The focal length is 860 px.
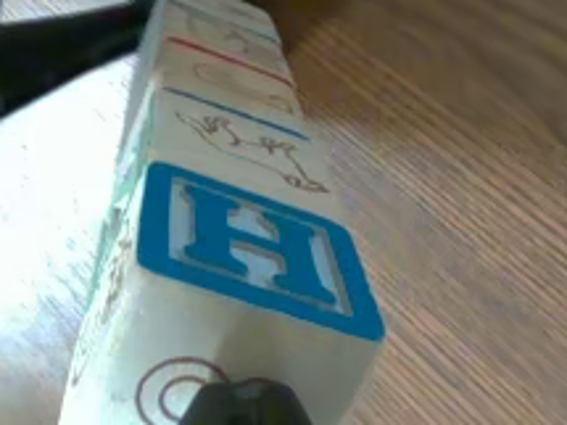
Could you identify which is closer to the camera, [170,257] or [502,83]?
[170,257]

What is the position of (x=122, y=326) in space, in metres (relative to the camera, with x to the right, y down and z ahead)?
(-0.018, 0.013, 0.098)

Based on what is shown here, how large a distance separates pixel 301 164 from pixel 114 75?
0.455 ft

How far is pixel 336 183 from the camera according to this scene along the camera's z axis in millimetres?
225

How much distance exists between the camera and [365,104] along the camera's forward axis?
0.218 metres

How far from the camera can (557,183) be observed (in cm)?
19.4

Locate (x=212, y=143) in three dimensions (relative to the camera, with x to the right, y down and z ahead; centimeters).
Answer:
(-1.1, -1.1, 13.5)

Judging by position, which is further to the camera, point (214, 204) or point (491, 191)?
point (491, 191)

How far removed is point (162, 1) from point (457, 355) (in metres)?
0.111

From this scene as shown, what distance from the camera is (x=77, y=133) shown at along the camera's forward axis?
0.905 feet

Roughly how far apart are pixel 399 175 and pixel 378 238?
17 millimetres

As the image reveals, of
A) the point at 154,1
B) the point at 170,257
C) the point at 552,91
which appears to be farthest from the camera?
the point at 154,1

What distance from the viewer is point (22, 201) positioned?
0.293 metres

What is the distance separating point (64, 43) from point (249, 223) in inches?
4.76

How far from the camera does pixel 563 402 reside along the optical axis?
0.200m

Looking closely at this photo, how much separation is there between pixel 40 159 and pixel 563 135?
0.172 m

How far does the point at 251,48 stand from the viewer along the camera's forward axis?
192mm

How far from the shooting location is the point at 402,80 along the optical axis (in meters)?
0.212

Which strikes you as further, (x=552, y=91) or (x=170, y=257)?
(x=552, y=91)

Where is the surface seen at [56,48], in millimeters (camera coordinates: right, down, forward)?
(-58, -42, 214)

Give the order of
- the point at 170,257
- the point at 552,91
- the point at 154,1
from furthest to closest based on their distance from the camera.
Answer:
1. the point at 154,1
2. the point at 552,91
3. the point at 170,257

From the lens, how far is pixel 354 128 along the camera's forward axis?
0.722 feet
